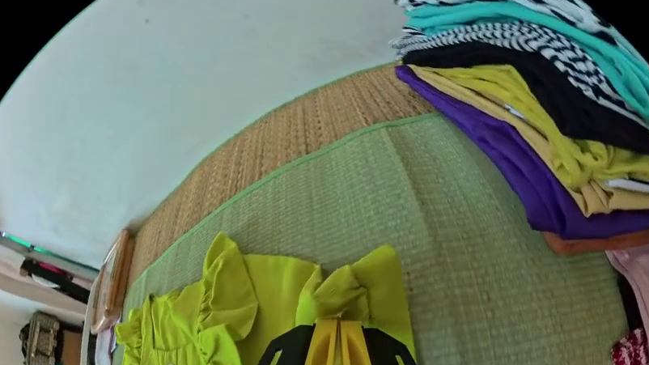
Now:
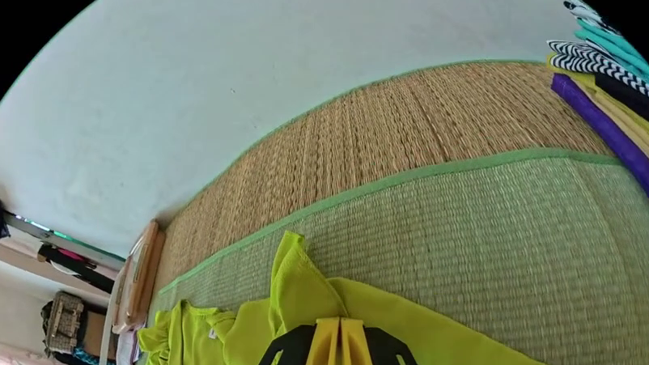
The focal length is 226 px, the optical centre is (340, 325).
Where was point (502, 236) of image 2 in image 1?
[326, 188]
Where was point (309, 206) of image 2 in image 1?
[230, 199]
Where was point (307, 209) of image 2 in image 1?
[228, 201]
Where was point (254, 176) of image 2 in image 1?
[201, 184]
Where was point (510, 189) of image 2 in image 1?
[337, 160]
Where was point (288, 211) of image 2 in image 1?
[219, 205]
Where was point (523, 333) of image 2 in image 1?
[331, 235]
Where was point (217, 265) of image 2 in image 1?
[175, 250]
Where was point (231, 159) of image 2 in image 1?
[186, 173]
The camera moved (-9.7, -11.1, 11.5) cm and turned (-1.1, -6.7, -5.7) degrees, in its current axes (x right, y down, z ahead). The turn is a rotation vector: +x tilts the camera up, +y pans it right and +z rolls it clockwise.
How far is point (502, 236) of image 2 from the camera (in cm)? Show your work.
Match in image 1: (326, 188)
Lens distortion: too large to triangulate
Estimated depth ~ 14.2 cm
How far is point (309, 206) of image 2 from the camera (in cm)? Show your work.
Match in image 1: (230, 199)
Lens distortion: too large to triangulate
Estimated depth ~ 25.0 cm
